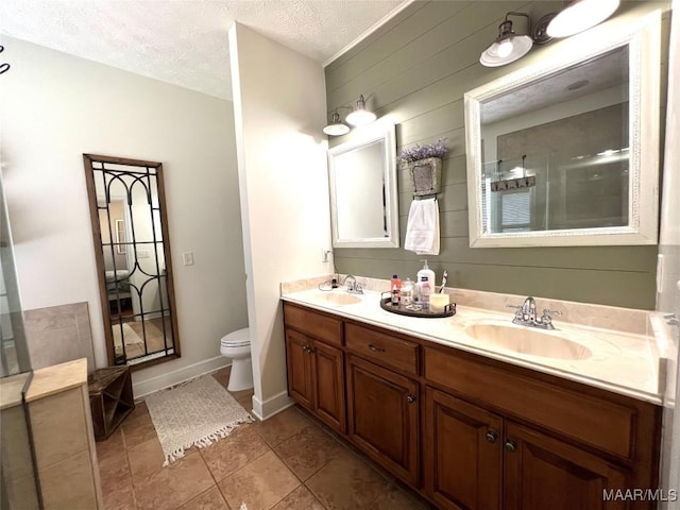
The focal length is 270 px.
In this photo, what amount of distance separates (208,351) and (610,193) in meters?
3.09

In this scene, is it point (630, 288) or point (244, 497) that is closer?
point (630, 288)

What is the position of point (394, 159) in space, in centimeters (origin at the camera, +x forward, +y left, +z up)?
(183, -37, 64)

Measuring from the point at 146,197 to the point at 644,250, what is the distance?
3.11 meters

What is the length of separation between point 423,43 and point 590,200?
1262 mm

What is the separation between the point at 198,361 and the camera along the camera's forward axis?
2.61 meters

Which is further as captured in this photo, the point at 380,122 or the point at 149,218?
the point at 149,218

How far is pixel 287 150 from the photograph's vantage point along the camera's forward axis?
79.9 inches

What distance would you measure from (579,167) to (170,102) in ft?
9.73

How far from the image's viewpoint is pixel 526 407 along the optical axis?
0.91 m

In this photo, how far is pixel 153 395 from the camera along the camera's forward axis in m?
2.30

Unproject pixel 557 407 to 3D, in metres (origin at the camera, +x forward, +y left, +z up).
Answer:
(0.85, -0.68, -0.47)

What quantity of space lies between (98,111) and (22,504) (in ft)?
7.87

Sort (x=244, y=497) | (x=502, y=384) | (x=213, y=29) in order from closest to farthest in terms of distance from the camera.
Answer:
(x=502, y=384), (x=244, y=497), (x=213, y=29)

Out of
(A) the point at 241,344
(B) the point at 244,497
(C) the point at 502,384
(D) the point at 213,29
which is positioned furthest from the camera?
(A) the point at 241,344

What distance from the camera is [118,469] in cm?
157

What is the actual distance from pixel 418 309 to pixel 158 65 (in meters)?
2.65

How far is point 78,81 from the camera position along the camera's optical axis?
1991 millimetres

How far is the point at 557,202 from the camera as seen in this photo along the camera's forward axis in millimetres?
1218

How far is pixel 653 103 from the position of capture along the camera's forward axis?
0.98 m

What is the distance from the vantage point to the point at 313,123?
86.2 inches

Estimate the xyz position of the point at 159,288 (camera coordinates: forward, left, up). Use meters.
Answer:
(2.40, 1.59, -0.29)

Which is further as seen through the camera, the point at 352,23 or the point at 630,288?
the point at 352,23
